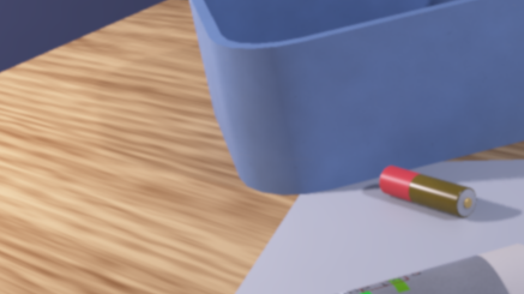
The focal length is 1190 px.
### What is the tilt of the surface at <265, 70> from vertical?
0 deg.

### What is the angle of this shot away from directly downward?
67 deg.

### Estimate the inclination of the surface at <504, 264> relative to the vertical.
88 deg.

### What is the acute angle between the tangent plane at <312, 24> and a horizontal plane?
90 deg.

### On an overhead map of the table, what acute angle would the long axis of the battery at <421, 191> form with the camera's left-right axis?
50 deg.

